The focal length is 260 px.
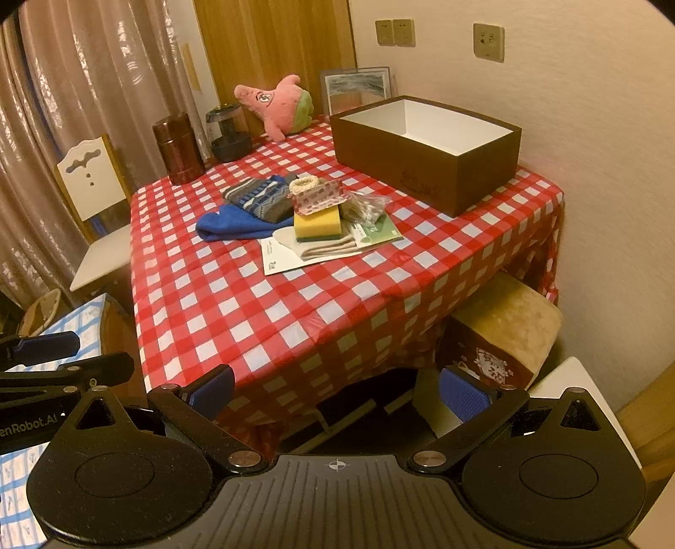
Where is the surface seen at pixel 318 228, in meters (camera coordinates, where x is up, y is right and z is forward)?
(0.070, -0.019, 0.313)

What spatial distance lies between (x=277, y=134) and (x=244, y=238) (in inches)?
15.84

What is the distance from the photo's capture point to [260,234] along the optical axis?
0.351 metres

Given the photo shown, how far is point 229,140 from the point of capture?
0.536 metres

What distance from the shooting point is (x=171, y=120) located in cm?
39.6

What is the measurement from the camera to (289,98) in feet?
1.756

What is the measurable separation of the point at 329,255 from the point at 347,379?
154mm

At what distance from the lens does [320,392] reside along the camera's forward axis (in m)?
0.295

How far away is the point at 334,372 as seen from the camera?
11.17 inches

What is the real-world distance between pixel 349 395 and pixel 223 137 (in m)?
0.876

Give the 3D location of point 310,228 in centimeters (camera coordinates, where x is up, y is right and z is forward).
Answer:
(7.1, -2.8, 31.2)

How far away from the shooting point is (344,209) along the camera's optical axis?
33.5 centimetres

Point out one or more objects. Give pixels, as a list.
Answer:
- woven basket (40,311)

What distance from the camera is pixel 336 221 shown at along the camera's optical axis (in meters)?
0.309
